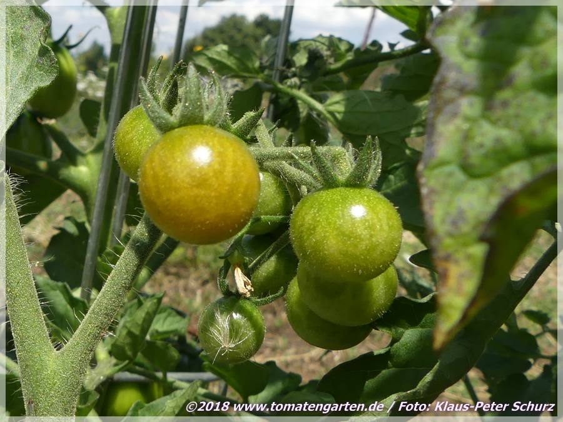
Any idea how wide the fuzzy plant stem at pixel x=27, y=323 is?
Best guess: 8 mm.
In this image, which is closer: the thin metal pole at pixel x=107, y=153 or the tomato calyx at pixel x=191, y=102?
The tomato calyx sits closer.
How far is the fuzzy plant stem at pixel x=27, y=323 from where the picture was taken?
223 mm, roughly.
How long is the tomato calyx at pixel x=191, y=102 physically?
It's about 28 mm long.
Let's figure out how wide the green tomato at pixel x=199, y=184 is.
26 mm or so.
